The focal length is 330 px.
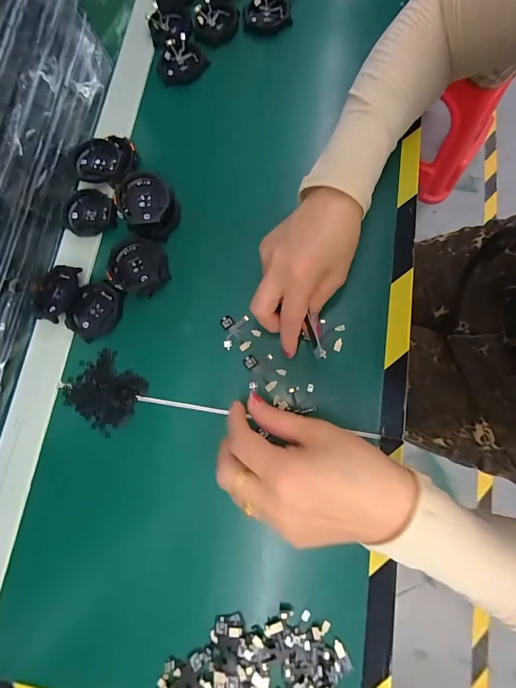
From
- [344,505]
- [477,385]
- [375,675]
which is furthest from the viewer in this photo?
[477,385]

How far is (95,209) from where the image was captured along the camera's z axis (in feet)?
1.110

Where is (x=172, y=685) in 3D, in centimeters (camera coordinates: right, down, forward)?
(-5.8, 23.8, 27.6)

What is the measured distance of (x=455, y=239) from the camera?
0.455 meters

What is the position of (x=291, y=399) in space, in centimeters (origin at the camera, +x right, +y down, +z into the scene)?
(2.9, 4.3, 28.7)

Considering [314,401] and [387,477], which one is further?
[314,401]

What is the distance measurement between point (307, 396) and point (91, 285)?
0.740 feet

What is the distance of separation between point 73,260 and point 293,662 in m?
0.372

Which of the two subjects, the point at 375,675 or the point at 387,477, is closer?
the point at 387,477

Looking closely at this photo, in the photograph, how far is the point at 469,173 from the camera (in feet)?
3.376

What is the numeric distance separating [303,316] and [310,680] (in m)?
0.252

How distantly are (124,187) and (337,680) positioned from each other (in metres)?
0.422

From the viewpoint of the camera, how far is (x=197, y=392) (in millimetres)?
301

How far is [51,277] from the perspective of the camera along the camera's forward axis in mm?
325

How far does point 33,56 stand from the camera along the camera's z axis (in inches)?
11.07

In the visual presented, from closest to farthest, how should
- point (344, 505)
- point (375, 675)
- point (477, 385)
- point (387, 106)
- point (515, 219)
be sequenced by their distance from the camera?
point (344, 505)
point (387, 106)
point (375, 675)
point (477, 385)
point (515, 219)

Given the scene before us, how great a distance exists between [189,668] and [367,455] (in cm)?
20.9

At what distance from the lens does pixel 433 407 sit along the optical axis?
417 millimetres

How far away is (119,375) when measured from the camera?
1.010 feet

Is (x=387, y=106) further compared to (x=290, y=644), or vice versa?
(x=290, y=644)

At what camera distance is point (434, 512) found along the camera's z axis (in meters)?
0.199

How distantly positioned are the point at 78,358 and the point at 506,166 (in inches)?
56.27

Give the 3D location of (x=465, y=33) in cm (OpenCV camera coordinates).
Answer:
(15.8, -23.6, 21.6)
